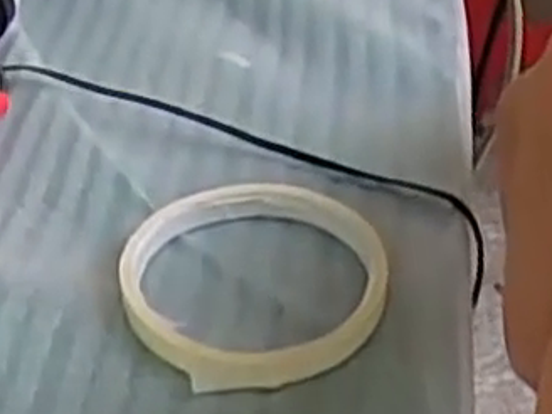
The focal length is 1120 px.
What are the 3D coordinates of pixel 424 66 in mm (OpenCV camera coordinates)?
(63, -60, 480)

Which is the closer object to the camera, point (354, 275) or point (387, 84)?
point (354, 275)

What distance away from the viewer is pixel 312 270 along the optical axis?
1.279 ft

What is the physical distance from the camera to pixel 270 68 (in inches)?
19.07

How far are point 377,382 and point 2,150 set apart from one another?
0.596ft

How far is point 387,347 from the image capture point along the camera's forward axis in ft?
1.181

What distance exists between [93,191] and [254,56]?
0.371 feet

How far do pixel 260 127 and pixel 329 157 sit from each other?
0.101 ft

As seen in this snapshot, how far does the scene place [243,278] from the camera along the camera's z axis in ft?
1.267

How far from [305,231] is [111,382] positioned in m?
0.094

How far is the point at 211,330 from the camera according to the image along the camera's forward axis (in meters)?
0.367

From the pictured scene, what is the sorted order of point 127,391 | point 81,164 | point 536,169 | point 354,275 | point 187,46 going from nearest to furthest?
point 536,169, point 127,391, point 354,275, point 81,164, point 187,46

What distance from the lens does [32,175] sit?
0.427 meters

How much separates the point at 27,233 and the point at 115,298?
0.176ft

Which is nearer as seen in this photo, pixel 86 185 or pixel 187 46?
pixel 86 185

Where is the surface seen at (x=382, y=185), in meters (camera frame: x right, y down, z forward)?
(0.039, -0.008, 0.419)

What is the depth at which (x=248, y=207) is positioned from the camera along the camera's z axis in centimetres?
40.5

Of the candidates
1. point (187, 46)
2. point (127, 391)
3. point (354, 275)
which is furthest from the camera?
point (187, 46)

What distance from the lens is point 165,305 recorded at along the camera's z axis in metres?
0.377

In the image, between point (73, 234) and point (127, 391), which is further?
point (73, 234)

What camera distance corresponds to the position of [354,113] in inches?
17.84

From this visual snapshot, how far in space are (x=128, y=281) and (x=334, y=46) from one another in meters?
0.170

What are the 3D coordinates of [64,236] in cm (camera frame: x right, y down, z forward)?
(-7.6, 1.1, 40.2)
